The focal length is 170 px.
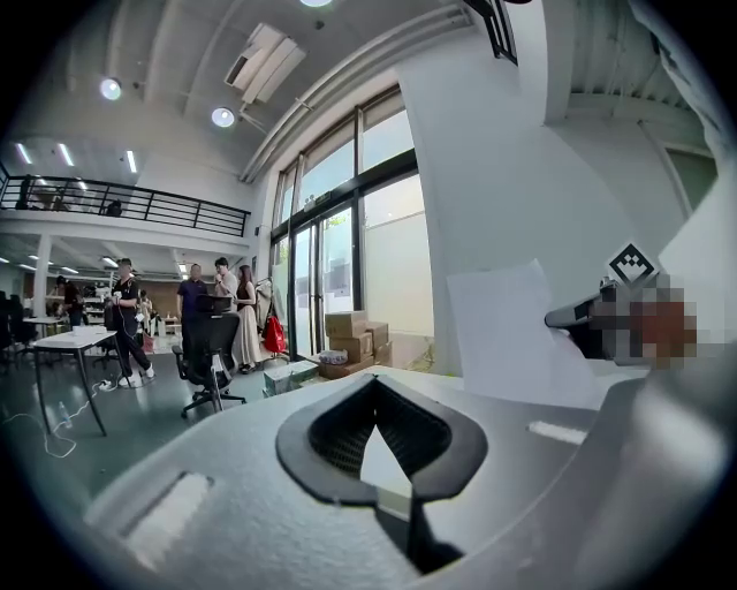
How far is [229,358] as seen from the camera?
130.3 cm

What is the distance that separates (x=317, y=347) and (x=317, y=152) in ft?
12.210

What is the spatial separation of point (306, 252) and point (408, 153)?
202.4cm

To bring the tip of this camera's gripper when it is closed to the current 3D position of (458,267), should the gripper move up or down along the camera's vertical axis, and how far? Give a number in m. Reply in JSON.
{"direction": "up", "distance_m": 0.225}

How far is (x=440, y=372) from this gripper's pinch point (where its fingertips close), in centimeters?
128.4

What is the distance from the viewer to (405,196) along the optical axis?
1759mm

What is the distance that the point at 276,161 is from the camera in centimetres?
327.4

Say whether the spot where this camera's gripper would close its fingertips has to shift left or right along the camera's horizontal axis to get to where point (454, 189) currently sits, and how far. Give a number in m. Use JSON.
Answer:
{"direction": "right", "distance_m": 0.637}

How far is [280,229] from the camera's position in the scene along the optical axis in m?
3.219

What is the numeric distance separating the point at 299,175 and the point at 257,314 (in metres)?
2.858

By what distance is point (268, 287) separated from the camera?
2.656 m

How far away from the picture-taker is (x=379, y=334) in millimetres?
1433

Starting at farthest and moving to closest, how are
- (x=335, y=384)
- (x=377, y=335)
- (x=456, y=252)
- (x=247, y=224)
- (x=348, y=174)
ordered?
(x=247, y=224) → (x=348, y=174) → (x=377, y=335) → (x=456, y=252) → (x=335, y=384)

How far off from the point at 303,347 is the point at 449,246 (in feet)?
8.549

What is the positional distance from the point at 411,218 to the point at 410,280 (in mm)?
654

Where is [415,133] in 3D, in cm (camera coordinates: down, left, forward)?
(-156.5, -43.3, 133.1)

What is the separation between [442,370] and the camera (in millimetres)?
1156

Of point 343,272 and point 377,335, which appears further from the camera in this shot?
point 343,272

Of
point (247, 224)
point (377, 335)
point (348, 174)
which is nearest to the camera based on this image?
point (377, 335)

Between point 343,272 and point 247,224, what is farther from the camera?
point 247,224

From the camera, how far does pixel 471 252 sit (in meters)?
1.101

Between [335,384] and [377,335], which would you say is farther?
[377,335]

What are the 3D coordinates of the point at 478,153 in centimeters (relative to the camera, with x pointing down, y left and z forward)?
(-109.0, -84.6, 102.5)

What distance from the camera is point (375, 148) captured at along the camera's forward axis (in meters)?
2.023

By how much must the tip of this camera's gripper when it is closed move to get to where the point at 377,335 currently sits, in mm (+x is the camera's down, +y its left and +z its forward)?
(307, -43, 1292)

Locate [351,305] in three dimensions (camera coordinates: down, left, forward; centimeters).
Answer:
(16.9, 23.4, 211.0)

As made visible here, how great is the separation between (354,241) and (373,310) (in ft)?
2.849
